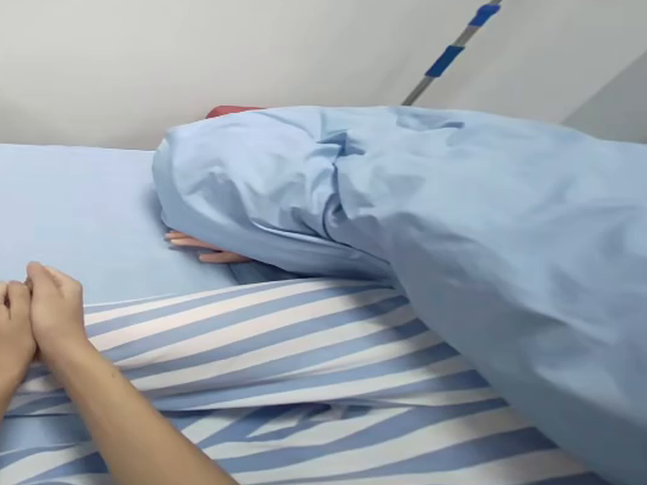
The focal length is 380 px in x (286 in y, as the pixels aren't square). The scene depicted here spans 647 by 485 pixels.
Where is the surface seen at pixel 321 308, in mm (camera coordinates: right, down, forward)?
(-2, 91, 513)

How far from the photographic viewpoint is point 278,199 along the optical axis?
52.1cm

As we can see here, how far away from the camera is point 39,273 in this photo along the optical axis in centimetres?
31.4

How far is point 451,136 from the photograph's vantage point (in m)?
0.523

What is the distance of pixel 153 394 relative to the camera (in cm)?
39.7

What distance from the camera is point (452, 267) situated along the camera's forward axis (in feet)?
1.423

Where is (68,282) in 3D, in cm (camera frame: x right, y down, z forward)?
(-20.2, 6.6, 33.1)

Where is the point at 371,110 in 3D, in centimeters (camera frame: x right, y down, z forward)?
(7.6, -23.5, 64.4)

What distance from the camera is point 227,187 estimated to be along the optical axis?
1.762ft

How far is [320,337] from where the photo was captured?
0.486 m

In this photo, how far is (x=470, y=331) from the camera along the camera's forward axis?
45.2 cm

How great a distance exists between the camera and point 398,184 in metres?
0.475
